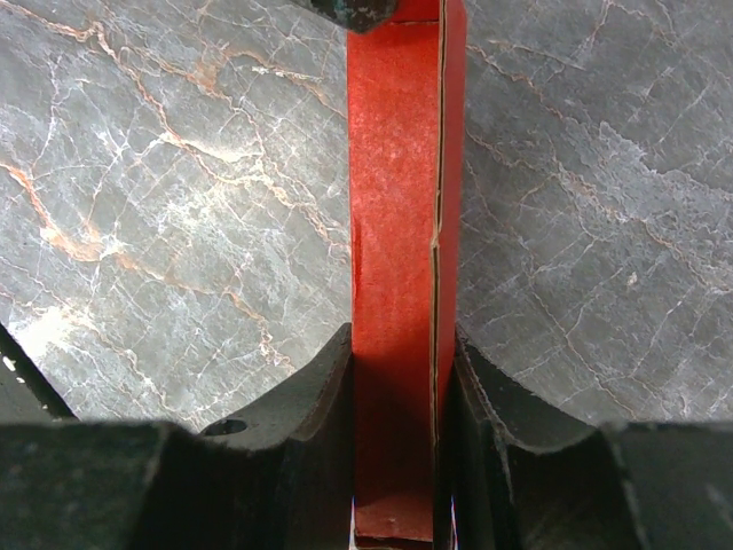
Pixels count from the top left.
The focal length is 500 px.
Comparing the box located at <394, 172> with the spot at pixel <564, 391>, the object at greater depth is the spot at pixel <564, 391>.
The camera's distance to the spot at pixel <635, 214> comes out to 18 centimeters.
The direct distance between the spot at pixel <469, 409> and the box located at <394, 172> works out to 5 centimeters.
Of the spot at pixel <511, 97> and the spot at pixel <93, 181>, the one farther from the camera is the spot at pixel <93, 181>.
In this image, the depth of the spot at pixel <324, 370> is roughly 10 centimeters.
